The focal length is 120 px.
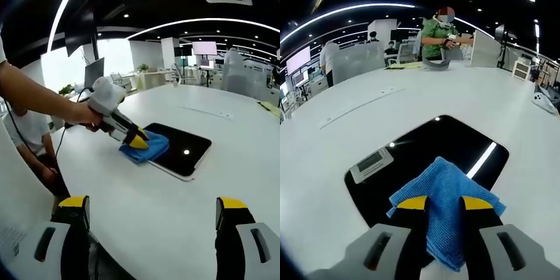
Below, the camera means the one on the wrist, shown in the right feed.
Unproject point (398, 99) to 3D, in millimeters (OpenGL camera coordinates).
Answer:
(-66, 114, -341)

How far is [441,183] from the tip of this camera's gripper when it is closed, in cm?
0.9

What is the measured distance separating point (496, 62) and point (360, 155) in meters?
1.660

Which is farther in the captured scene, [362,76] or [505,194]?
[362,76]

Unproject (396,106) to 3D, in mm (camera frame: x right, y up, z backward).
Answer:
(-62, 87, -312)

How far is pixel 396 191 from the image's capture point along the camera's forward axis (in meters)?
0.143

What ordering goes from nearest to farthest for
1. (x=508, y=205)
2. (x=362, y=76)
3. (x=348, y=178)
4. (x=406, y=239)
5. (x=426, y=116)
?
(x=406, y=239) < (x=508, y=205) < (x=348, y=178) < (x=426, y=116) < (x=362, y=76)

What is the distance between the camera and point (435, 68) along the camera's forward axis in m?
0.645

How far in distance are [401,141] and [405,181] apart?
0.244 feet

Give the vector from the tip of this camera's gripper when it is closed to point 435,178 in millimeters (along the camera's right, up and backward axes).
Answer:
(-2, 11, -9)

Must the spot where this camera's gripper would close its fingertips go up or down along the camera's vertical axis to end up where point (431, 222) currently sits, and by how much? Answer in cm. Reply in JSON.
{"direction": "down", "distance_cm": 2.5}

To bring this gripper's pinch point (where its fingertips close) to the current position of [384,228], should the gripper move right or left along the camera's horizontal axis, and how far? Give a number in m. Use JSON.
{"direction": "left", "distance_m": 0.043}

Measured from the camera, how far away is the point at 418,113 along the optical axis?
278mm

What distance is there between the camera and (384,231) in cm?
5.8

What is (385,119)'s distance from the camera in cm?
27.0

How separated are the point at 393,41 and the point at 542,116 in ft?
18.133

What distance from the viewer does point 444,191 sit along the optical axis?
0.120 m

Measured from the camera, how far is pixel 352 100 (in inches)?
15.01

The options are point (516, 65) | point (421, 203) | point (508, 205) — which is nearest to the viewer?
point (421, 203)

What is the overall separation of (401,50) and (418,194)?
111.18 inches

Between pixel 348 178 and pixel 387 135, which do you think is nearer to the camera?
pixel 348 178

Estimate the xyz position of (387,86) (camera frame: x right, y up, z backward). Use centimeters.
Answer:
(-13.7, 20.9, -44.8)

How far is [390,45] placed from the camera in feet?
13.010

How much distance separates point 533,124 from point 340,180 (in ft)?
1.578

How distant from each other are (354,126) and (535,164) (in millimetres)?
390

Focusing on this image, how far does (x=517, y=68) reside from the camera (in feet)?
2.595
